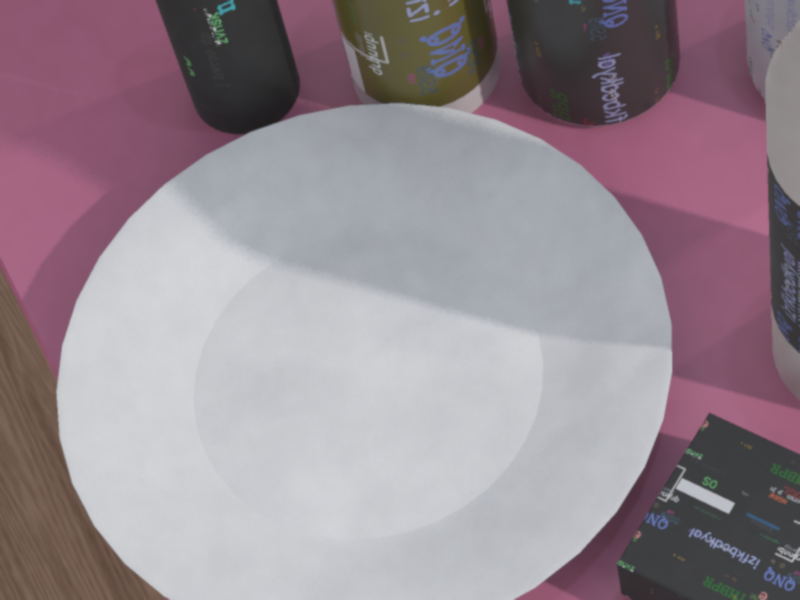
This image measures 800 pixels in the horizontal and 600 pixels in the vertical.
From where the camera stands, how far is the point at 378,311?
109.1 cm

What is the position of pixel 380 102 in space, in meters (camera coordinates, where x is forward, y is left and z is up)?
(1.135, 0.009, 0.090)

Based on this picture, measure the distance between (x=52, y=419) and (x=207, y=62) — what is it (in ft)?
2.990

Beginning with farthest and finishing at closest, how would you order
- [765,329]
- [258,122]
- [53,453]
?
[53,453] > [258,122] > [765,329]

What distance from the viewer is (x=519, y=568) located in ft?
3.285

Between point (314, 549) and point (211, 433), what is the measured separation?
75mm

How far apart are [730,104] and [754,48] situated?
0.122 feet

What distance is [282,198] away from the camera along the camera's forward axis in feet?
3.673

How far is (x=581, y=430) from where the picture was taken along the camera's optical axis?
1.039 meters

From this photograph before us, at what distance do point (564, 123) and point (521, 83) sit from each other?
0.092ft

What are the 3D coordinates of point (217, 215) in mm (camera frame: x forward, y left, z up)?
(1116, 81, 38)

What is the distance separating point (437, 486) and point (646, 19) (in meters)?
0.219

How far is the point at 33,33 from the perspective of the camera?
3.949 ft

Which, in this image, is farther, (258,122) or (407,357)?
(258,122)

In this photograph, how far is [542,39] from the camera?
3.543ft

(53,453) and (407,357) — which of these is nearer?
(407,357)

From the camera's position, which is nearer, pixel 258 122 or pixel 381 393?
pixel 381 393

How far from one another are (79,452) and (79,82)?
8.34 inches

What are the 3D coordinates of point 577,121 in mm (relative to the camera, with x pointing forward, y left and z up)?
(1124, -80, 80)

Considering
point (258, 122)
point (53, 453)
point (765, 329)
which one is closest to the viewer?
point (765, 329)

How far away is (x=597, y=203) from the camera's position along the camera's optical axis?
1.083m

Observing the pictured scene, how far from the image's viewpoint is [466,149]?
3.647ft

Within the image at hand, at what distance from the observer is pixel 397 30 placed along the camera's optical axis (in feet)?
3.541
